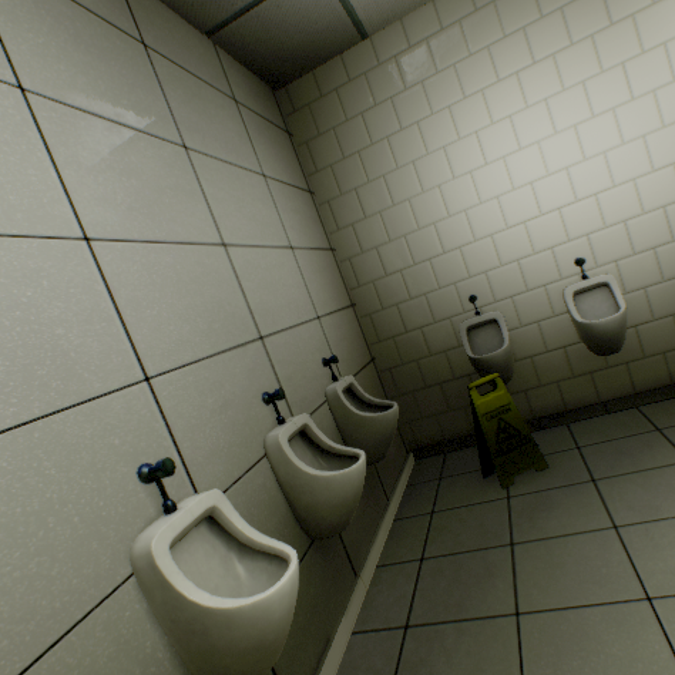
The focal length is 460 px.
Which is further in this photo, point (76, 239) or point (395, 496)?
point (395, 496)

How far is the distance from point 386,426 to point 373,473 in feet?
1.67

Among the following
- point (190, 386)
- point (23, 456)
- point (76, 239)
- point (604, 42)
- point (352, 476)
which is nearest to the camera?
point (23, 456)

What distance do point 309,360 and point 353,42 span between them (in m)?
2.48

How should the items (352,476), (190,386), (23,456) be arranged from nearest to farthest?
(23,456)
(190,386)
(352,476)

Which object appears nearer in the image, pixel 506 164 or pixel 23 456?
pixel 23 456

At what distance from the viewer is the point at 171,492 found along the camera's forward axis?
147 cm

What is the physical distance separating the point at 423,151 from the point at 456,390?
6.28 feet

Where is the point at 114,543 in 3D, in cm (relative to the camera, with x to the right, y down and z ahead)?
(-60, 56, 124)

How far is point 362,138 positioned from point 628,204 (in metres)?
2.02

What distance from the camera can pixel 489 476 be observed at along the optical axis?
10.3 feet

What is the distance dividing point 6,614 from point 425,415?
3.26 metres

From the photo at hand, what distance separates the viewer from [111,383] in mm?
1417

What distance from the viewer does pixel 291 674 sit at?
1.67m

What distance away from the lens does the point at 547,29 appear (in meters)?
3.18

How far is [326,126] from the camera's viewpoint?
3.77 meters

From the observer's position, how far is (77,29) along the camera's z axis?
185cm

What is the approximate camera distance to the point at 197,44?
9.09 feet

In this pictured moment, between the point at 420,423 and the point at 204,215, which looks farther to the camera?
the point at 420,423

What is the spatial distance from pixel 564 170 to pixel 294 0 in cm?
210

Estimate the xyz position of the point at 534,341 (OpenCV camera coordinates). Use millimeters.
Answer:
(1553, 37, 3506)

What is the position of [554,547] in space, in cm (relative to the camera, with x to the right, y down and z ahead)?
(107, 104, 214)

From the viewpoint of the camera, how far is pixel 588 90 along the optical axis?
124 inches
